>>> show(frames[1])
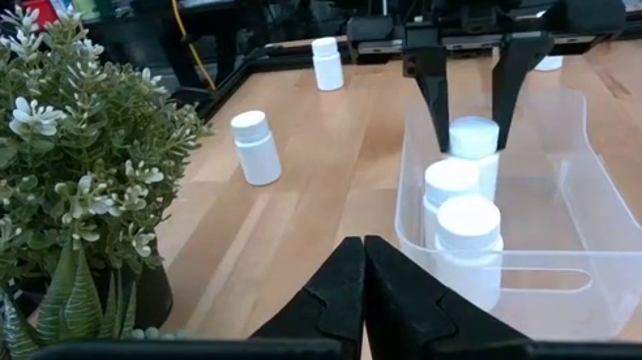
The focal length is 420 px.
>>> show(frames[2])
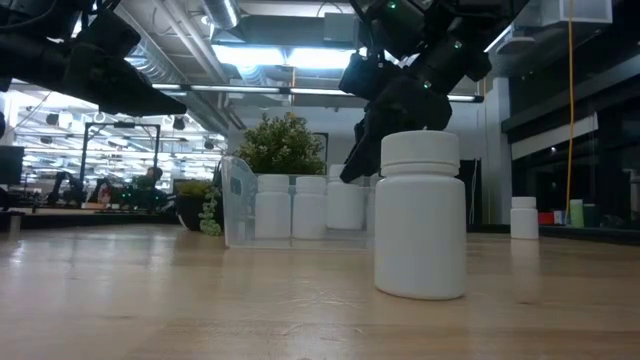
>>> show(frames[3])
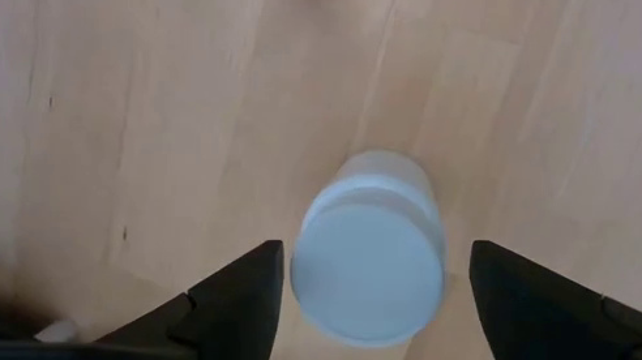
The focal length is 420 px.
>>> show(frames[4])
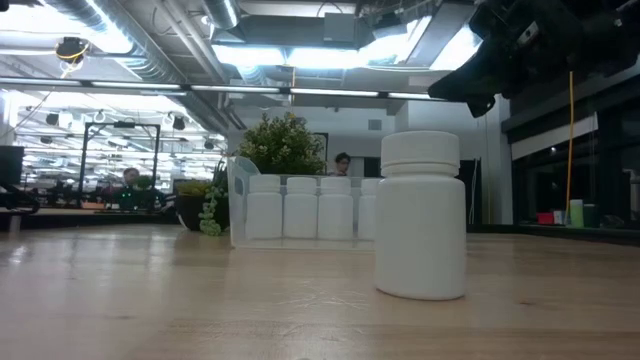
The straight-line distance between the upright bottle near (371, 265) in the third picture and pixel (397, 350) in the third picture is 9.6 centimetres.
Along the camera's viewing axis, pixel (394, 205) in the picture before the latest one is 10.2 centimetres out.
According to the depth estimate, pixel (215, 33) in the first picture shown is 234.1 centimetres from the camera.
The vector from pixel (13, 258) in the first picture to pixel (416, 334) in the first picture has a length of 21.7 centimetres.
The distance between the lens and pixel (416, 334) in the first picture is 6.2 centimetres.
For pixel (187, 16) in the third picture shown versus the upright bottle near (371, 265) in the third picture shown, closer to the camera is the upright bottle near (371, 265) in the third picture shown.
